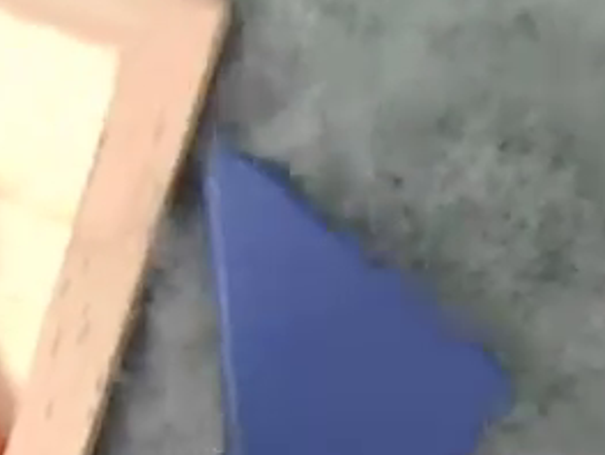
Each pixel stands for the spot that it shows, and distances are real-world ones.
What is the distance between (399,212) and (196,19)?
0.03m

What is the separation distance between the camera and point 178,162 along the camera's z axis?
4.88 inches

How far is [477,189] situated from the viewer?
131mm

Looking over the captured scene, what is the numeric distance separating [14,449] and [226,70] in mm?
54

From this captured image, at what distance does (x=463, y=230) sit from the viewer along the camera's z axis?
132 mm

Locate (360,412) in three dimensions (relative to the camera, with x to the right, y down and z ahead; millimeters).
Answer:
(6, 20, 113)

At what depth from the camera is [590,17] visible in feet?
0.42

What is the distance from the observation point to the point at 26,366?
13.2 cm

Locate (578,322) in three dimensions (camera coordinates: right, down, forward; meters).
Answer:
(0.035, 0.012, 0.133)

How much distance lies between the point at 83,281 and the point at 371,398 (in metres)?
0.04

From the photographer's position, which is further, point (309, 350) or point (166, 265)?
point (166, 265)

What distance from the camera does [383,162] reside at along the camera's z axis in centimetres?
13.1

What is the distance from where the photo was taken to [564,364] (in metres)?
0.13

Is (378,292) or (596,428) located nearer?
(378,292)

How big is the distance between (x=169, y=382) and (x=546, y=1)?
0.218 ft

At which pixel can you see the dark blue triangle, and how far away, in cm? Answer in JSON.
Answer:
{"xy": [323, 398], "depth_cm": 11.3}

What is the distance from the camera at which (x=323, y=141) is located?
0.13 metres
